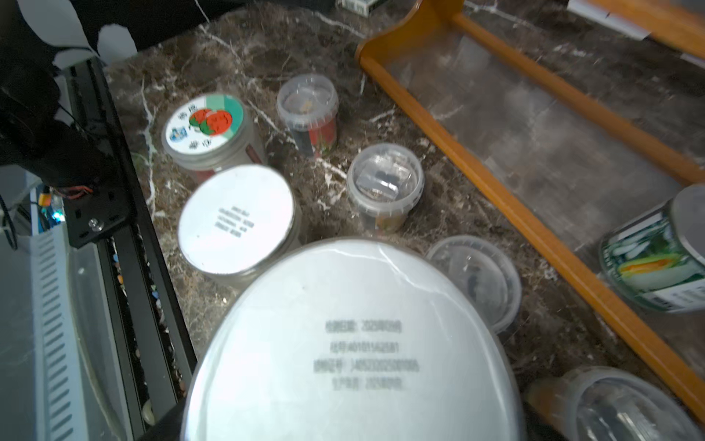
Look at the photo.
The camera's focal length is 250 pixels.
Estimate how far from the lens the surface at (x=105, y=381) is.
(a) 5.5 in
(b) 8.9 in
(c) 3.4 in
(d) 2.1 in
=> (b) 8.9 in
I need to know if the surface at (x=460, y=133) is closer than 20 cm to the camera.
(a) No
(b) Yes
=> (a) No
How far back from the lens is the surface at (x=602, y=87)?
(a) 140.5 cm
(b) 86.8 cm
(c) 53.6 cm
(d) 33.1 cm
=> (d) 33.1 cm
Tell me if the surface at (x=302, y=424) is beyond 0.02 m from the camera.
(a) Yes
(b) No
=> (a) Yes
